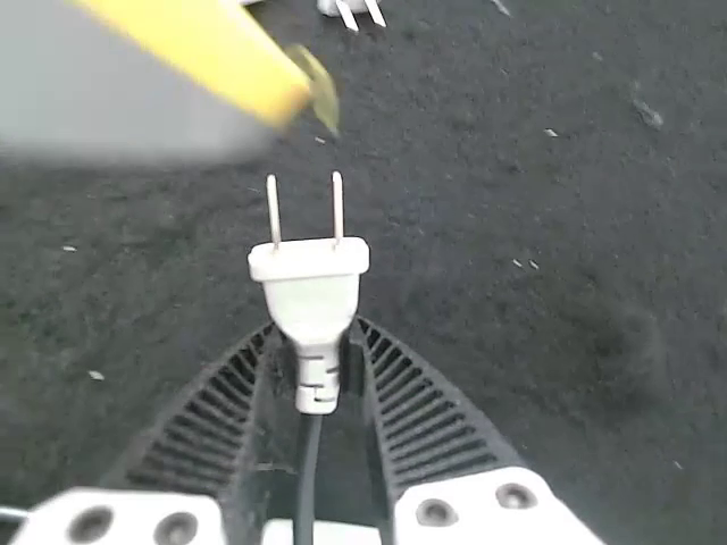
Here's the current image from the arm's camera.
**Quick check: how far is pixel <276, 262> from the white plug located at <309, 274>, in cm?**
0.8 cm.

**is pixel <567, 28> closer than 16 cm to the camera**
No.

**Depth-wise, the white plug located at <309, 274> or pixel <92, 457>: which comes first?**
The white plug located at <309, 274>.

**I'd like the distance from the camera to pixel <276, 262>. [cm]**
11.2 cm.

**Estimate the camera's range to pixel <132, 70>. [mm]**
184 mm.

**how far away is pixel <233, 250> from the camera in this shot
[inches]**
6.7 in.

